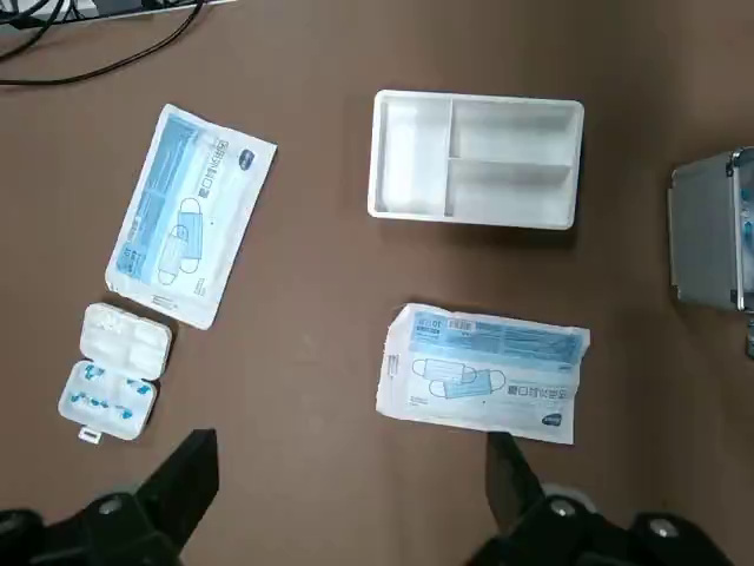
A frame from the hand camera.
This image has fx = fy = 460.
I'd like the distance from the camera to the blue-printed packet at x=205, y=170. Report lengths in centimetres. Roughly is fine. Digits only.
55
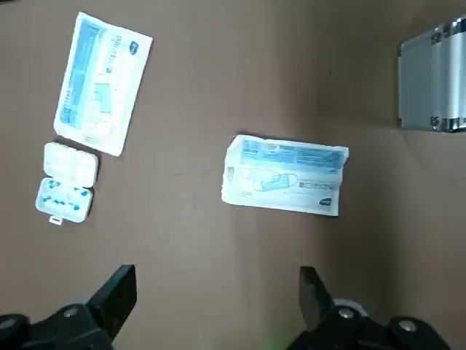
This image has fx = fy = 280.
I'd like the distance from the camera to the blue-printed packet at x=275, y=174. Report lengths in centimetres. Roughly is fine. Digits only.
57
